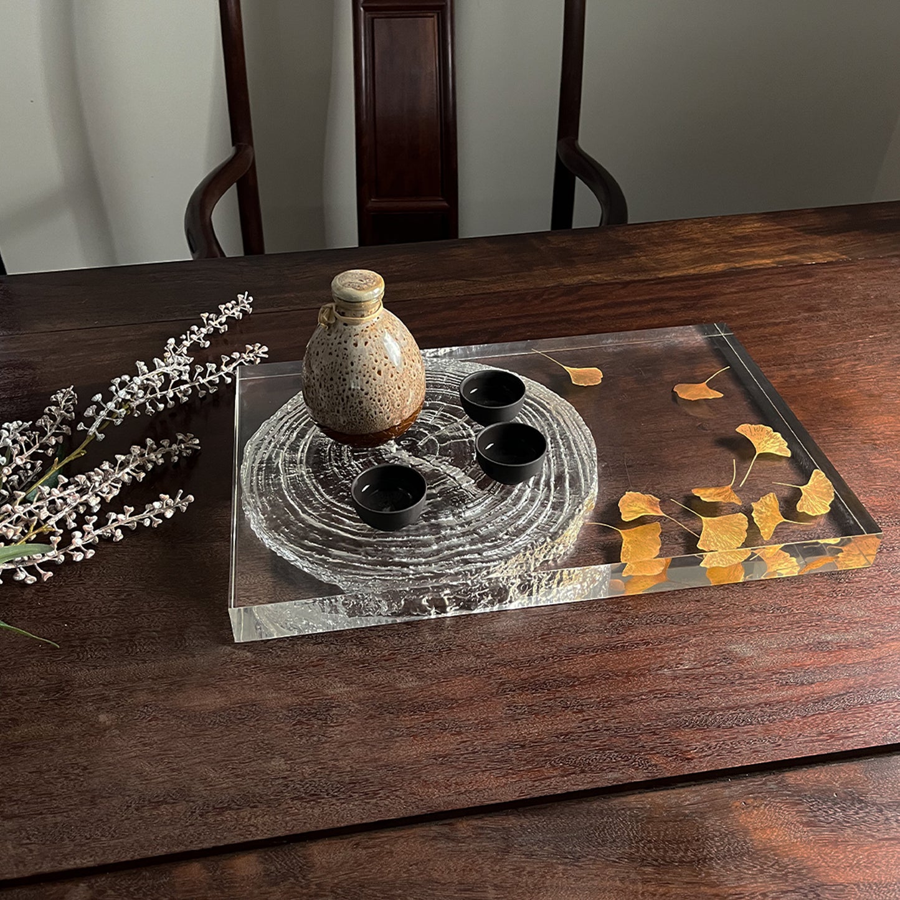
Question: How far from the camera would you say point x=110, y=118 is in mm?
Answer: About 1764 millimetres from the camera.

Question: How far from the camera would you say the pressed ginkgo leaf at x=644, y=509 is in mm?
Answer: About 999 millimetres from the camera.

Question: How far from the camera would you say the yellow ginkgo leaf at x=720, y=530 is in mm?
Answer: About 980 millimetres from the camera.

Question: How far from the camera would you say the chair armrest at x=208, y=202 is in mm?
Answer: About 1399 millimetres from the camera.

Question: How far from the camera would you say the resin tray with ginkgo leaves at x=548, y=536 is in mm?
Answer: About 975 millimetres from the camera.

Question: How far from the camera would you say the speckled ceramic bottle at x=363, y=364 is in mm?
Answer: About 978 millimetres from the camera.

